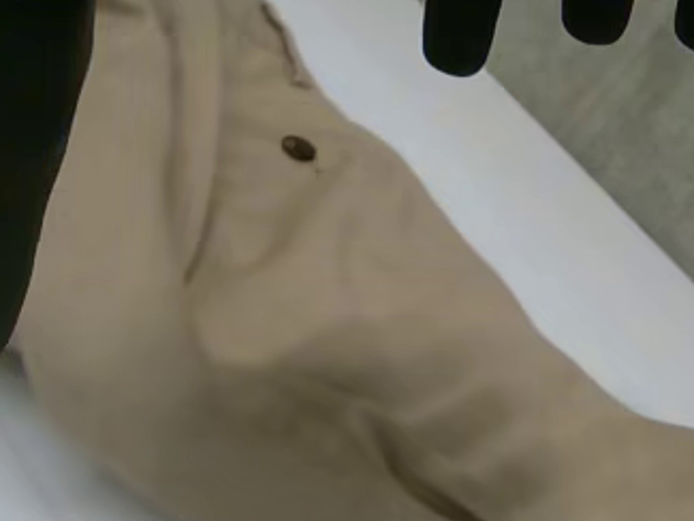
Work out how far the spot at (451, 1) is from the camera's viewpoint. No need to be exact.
The camera is 14 centimeters from the spot at (451, 1).
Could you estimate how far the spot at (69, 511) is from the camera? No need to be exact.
23 centimeters.
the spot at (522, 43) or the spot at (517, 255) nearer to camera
The spot at (517, 255) is nearer the lens.
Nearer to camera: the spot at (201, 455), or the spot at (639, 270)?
The spot at (201, 455) is nearer.
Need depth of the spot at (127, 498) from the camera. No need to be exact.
I'd estimate 24 centimeters.
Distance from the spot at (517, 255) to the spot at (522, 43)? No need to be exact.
roughly 29 centimeters
